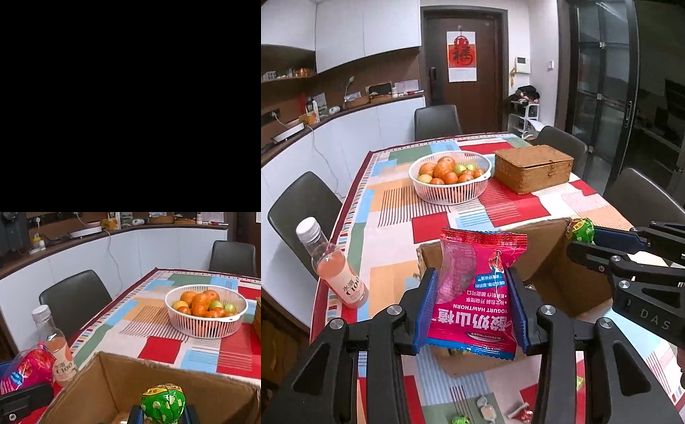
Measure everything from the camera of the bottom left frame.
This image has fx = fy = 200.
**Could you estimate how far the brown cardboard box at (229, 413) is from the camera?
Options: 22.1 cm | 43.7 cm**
22.1 cm

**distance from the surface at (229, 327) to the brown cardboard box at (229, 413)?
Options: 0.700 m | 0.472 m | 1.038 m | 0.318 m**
0.318 m

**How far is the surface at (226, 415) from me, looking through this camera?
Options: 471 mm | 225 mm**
225 mm

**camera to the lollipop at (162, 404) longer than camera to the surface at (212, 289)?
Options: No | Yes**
No

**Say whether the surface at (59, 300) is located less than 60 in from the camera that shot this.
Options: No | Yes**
Yes

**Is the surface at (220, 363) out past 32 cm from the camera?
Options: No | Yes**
Yes

